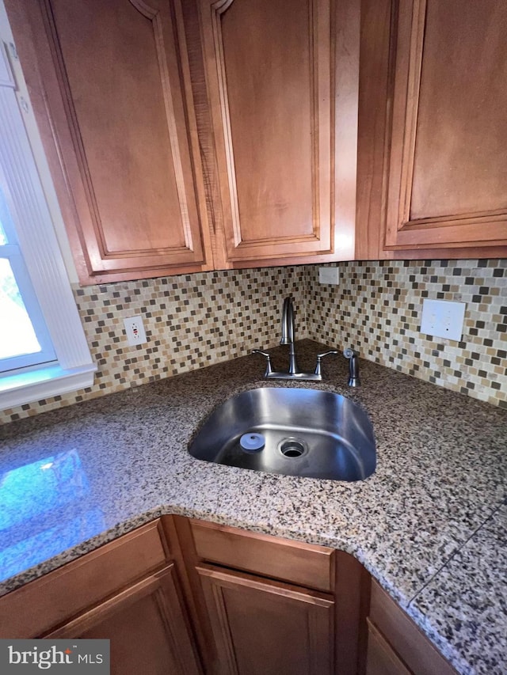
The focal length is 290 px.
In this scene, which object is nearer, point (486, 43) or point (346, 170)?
point (486, 43)

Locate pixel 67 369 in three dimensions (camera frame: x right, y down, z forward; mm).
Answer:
(-659, 115, 1043)

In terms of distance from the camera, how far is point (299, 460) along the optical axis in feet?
3.33

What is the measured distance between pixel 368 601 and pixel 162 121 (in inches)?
47.5

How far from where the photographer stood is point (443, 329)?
0.93 metres

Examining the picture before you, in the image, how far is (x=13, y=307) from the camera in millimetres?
1013

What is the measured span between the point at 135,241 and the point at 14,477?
27.6 inches

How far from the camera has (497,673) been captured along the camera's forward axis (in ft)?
1.20

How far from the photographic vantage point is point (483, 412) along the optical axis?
836 mm

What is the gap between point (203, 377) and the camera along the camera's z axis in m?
1.23

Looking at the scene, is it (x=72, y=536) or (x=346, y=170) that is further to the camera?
(x=346, y=170)

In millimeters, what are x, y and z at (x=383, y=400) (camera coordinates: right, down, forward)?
(421, 205, 949)

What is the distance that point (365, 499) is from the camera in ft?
2.00

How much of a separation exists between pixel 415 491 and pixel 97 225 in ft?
3.25

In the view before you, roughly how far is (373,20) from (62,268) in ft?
3.44

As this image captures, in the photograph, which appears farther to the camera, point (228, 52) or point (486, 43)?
point (228, 52)

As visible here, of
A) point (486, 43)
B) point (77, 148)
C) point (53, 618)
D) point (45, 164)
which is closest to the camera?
point (486, 43)

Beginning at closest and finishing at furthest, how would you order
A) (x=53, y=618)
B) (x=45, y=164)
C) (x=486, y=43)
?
(x=486, y=43) → (x=53, y=618) → (x=45, y=164)

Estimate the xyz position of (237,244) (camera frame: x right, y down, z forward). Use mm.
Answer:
(-50, -285, 897)

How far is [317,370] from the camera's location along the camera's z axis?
113 centimetres

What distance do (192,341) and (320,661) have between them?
1.04 m

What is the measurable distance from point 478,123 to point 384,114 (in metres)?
0.20

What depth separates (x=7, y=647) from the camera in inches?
23.1
